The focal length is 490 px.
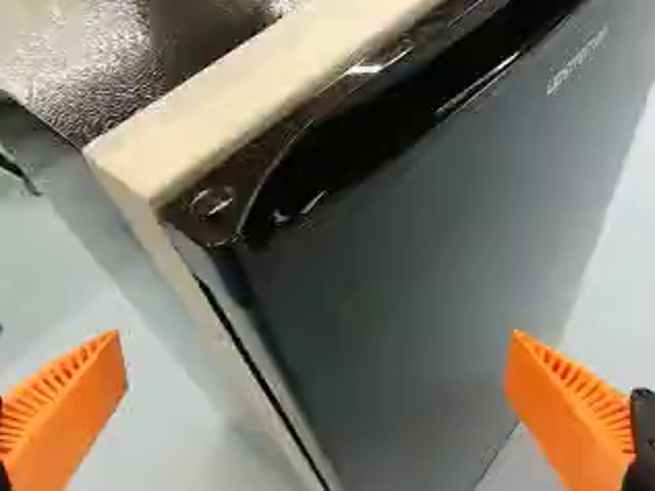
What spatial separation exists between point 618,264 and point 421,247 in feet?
3.127

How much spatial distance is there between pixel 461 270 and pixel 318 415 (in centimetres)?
11.9

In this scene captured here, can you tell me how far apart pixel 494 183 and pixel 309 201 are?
142mm

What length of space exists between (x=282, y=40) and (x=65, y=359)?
0.499 ft

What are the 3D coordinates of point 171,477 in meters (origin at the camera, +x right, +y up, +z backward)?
(-0.277, -0.412, -0.877)

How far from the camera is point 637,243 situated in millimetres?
1046

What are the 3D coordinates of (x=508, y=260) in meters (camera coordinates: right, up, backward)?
(0.130, -0.011, -0.358)

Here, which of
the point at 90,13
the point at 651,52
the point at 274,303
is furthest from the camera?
the point at 651,52

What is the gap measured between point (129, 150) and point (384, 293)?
0.127m

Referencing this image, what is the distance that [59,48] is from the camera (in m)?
0.250

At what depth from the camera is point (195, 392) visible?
979mm

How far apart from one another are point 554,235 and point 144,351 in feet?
2.944

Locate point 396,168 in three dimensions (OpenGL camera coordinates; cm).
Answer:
(2.7, 2.9, -19.0)

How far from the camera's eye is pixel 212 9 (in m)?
0.250

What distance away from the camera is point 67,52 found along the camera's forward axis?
245 millimetres

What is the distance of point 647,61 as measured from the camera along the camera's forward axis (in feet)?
1.324

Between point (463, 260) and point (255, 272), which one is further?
point (463, 260)

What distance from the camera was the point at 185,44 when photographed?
0.229 m

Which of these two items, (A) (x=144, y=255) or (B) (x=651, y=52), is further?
(B) (x=651, y=52)

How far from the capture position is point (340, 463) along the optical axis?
0.995 ft

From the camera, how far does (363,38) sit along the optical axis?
0.203 metres

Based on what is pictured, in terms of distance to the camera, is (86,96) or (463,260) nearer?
(86,96)

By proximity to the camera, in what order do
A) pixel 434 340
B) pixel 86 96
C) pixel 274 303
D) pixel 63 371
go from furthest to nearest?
pixel 434 340
pixel 86 96
pixel 274 303
pixel 63 371
